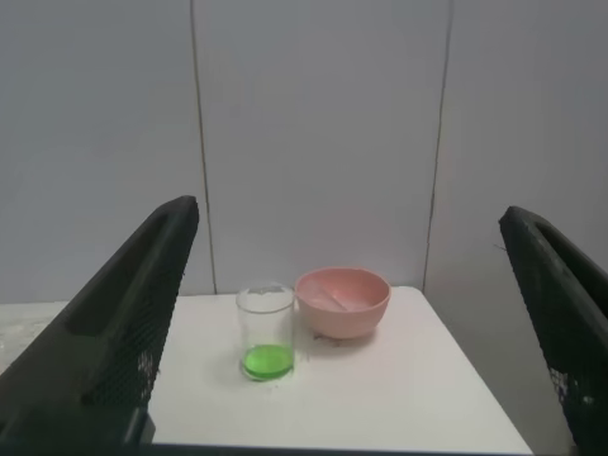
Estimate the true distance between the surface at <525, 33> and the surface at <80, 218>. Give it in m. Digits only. 0.796
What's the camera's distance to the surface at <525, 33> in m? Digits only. 0.649
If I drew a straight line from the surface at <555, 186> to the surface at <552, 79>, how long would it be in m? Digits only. 0.193
